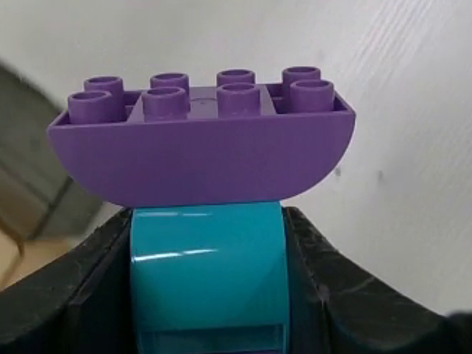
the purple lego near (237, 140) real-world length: 0.06 metres
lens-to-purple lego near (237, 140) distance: 0.12 metres
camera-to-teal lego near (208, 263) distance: 0.11 metres
